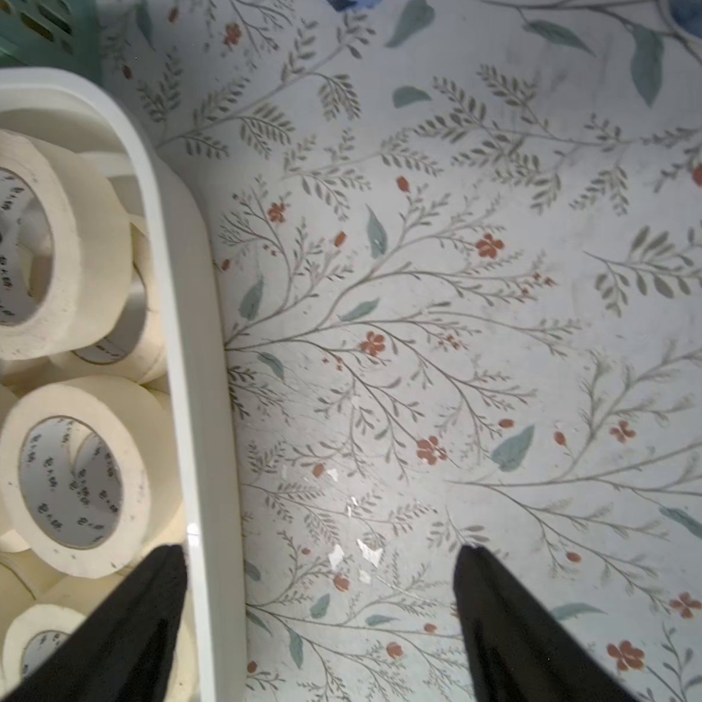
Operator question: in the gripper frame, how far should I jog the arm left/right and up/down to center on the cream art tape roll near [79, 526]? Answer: Left: 16.9 cm, down: 13.7 cm.
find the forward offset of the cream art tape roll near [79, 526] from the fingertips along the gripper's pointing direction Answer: 12.5 cm.
